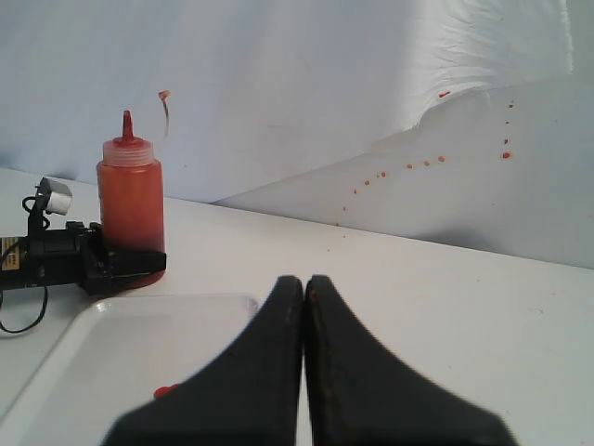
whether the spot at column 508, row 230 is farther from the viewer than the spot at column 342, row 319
Yes.

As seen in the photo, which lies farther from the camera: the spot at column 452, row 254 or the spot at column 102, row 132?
The spot at column 102, row 132.

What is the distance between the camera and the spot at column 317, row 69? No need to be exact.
63 cm.

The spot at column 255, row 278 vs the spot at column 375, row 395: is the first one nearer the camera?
No.

